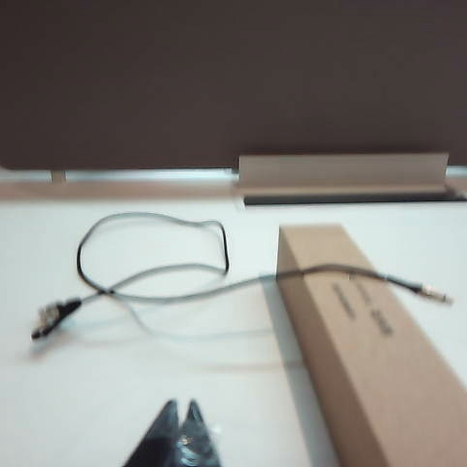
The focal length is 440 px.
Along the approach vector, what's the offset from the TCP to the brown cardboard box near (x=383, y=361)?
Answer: Approx. 13.7 centimetres.
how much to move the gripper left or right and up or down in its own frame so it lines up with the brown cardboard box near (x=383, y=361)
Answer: The gripper should go 10.5 centimetres to the right and 12.1 centimetres down.
